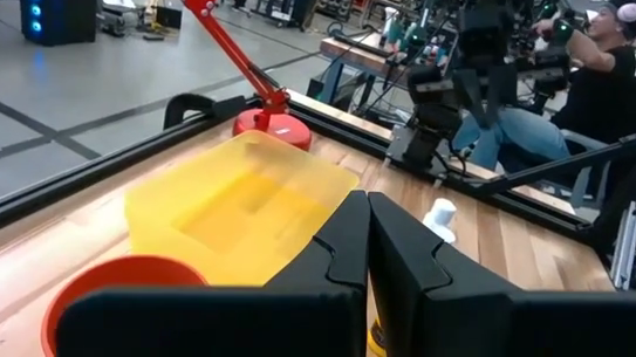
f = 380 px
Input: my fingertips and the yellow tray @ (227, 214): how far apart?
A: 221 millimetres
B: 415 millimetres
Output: B
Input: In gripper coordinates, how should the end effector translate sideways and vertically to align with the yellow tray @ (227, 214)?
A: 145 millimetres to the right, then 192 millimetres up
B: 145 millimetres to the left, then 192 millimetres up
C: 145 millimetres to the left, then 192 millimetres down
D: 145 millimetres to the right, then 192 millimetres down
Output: C
